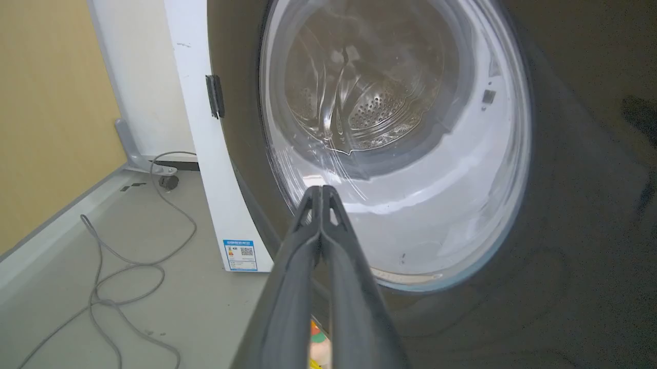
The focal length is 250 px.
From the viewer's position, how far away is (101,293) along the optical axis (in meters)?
0.612

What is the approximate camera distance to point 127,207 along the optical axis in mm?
895

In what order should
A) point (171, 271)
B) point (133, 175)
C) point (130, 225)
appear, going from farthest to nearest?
point (133, 175) → point (130, 225) → point (171, 271)

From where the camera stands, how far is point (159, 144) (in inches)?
40.03

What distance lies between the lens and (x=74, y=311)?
56.8 centimetres

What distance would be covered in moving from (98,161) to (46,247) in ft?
1.021

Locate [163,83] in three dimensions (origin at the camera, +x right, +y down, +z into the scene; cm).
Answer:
(-59.8, -36.7, 88.0)

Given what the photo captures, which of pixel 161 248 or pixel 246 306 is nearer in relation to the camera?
pixel 246 306

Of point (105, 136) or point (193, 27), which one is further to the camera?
point (105, 136)

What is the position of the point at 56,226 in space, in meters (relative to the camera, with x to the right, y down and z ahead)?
(-0.869, 0.134, 0.753)

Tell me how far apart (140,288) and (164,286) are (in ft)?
0.206

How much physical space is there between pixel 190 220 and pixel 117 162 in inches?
16.10

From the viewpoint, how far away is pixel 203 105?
40.3 cm

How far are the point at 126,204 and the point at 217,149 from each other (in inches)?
28.76

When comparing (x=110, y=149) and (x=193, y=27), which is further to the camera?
(x=110, y=149)

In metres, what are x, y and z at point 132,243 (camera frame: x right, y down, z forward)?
(-0.604, 0.182, 0.757)

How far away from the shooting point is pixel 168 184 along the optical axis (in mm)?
974

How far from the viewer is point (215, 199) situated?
51.5 centimetres

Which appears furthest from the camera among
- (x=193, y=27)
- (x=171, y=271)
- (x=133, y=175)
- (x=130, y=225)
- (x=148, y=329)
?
(x=133, y=175)

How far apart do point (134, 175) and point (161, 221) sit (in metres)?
0.354

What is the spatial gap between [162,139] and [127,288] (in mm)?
610

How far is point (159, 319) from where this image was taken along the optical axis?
1.867 ft

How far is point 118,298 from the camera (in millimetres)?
605
